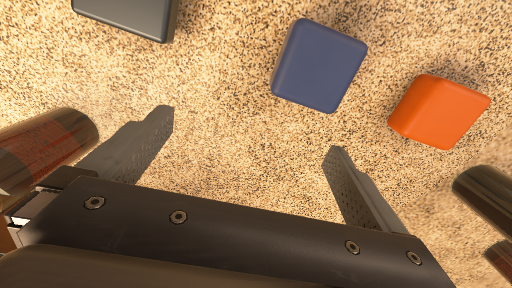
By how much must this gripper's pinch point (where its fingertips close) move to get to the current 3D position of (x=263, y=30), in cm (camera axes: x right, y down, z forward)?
(1.3, -17.1, 17.7)

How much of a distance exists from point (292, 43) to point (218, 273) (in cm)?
26.4

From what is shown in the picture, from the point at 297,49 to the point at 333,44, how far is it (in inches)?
1.69

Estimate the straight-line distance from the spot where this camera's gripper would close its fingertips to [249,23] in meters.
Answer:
0.249

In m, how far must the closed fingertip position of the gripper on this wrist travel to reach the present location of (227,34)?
0.249

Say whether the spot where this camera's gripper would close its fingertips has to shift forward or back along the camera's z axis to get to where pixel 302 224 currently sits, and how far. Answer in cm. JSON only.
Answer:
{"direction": "back", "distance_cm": 8.7}

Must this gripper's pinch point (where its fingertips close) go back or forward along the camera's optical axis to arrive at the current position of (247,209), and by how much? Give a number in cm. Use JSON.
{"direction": "back", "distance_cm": 8.8}

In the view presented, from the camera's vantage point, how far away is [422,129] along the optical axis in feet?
1.116

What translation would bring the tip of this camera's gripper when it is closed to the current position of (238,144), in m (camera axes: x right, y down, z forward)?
(-0.033, 0.005, 0.269)

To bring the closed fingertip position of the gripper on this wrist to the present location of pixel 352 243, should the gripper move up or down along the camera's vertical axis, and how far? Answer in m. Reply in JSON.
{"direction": "down", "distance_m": 0.034}

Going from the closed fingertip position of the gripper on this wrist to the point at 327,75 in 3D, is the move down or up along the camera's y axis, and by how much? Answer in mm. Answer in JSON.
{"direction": "up", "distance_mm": 83}

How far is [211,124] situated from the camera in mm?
403

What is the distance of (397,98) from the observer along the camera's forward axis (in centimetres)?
37.8

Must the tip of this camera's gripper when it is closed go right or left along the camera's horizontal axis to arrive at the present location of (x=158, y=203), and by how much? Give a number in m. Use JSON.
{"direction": "left", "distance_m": 0.025}

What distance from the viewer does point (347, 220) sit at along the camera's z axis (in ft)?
0.381

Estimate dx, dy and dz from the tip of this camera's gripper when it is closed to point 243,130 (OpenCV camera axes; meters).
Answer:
(-0.022, -0.022, 0.255)

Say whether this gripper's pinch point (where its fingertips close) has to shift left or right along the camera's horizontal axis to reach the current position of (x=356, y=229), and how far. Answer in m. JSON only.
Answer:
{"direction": "right", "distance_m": 0.035}

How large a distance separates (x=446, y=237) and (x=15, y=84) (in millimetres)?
973

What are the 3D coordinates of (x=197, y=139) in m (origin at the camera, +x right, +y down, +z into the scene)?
(-0.114, -0.009, 0.417)

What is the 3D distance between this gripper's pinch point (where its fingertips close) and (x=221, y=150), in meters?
0.284
